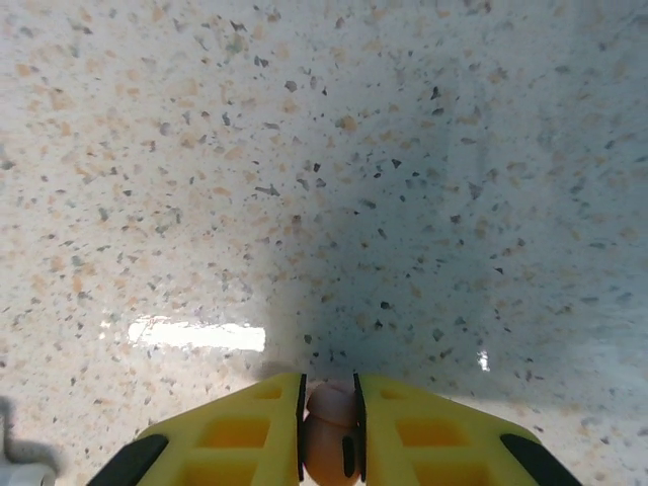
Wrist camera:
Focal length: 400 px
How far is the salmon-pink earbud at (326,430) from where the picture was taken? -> Roughly 0.084 m.
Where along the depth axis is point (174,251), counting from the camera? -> Depth: 0.096 m.
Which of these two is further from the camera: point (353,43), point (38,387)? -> The farther one is point (38,387).
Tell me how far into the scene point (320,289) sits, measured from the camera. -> I'd say 0.094 m.
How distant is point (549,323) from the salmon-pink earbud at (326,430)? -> The distance is about 0.055 m.
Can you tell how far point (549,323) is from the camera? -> About 0.089 m from the camera.
